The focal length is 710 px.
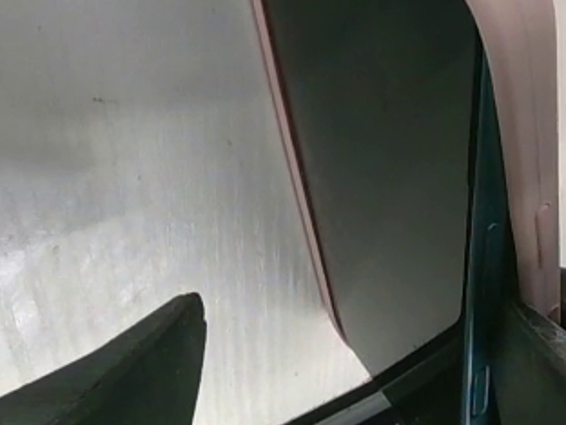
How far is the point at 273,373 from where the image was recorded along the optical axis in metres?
0.227

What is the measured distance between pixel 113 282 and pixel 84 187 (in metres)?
0.028

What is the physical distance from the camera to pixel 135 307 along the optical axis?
18.2 centimetres

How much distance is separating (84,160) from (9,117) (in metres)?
0.018

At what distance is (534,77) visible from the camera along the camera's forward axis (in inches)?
3.91

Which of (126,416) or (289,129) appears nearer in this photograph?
(126,416)

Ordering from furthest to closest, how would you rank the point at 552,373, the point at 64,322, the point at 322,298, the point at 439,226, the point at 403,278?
the point at 322,298 → the point at 64,322 → the point at 403,278 → the point at 439,226 → the point at 552,373

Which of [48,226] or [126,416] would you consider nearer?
[126,416]

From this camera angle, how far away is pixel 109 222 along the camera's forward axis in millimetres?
165

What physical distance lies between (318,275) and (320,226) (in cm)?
2.8

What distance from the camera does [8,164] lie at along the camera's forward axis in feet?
0.476

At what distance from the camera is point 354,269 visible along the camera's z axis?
0.178 m

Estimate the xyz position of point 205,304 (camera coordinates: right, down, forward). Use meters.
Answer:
(-0.020, 0.025, 0.195)

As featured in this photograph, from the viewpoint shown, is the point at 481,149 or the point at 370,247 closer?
the point at 481,149

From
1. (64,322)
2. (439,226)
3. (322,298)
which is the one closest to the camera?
(439,226)

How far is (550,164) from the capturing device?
0.371ft

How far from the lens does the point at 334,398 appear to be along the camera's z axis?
0.839 feet

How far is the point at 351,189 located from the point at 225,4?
4.7 cm

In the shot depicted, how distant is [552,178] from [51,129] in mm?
96

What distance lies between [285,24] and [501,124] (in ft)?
0.192

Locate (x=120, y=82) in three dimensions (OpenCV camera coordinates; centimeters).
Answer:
(-3.3, -2.6, 14.9)

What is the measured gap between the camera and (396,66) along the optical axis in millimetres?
117

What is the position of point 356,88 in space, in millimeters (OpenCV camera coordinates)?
(14, -23, 133)
